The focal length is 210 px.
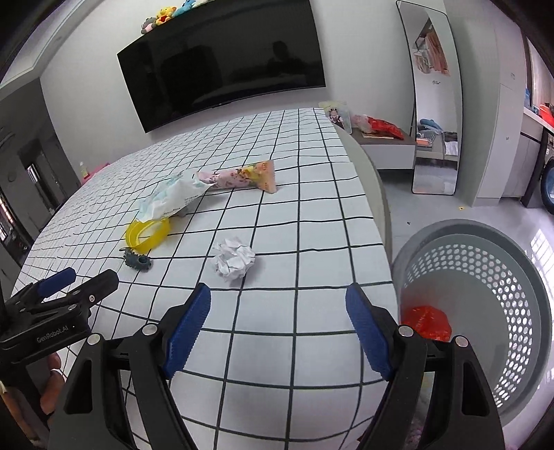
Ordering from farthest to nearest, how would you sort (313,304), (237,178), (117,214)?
(117,214)
(237,178)
(313,304)

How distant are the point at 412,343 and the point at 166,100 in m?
1.749

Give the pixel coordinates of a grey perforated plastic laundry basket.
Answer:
(512, 294)

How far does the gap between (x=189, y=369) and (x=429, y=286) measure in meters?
0.342

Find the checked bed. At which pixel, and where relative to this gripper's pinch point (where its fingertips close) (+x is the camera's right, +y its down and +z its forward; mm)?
(305, 221), offset (27, -52, 90)

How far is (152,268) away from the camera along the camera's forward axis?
8.45 inches

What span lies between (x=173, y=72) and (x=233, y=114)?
57.5 cm

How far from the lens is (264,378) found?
0.120m

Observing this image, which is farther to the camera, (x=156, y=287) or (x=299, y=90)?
(x=299, y=90)

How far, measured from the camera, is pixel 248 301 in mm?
166

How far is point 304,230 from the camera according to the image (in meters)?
0.210

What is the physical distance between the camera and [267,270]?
0.605ft

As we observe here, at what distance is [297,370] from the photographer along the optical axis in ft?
0.395

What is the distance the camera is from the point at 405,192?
4.382 ft

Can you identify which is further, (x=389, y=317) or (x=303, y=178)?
(x=303, y=178)

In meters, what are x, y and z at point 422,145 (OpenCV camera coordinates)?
(0.985, -0.621, 1.105)

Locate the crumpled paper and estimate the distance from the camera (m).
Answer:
[233, 261], 0.169 m

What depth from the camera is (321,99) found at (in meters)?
1.188

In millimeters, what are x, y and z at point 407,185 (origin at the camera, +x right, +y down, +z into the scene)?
(989, -394, 1388)

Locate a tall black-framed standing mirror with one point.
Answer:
[432, 103]

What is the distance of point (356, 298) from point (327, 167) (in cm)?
23.2
